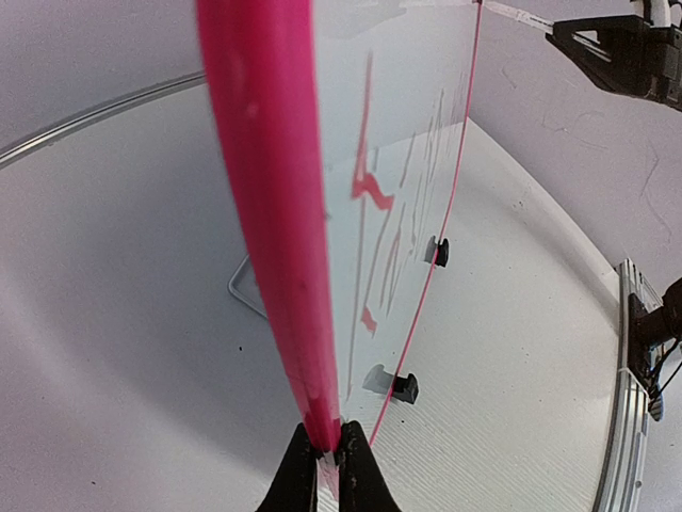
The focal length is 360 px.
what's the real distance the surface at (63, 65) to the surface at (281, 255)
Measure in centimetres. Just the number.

39.2

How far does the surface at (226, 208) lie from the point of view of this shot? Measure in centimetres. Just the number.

32.2

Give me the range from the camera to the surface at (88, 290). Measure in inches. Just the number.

9.1

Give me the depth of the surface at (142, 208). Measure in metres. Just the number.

0.288

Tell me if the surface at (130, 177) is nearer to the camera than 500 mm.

yes

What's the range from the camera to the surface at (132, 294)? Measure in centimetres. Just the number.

24.5

